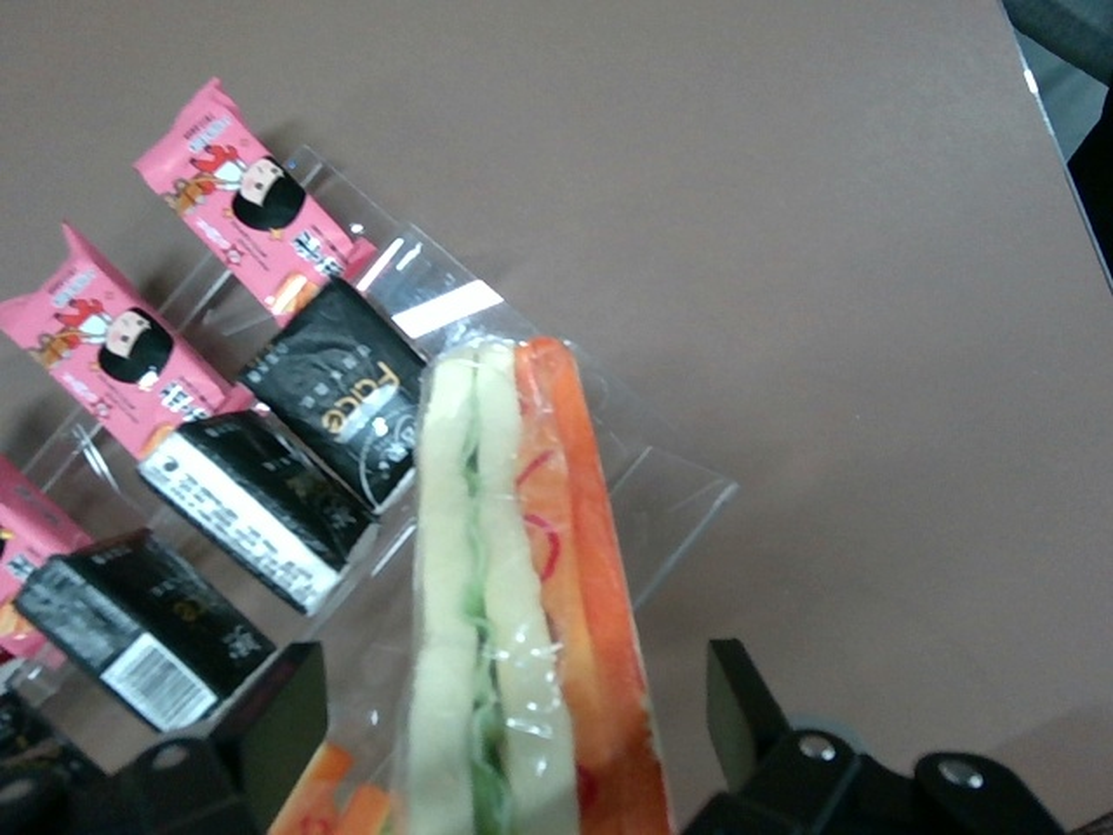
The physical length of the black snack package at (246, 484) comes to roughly 2.7 inches.
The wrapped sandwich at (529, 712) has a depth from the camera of 5.2 inches.
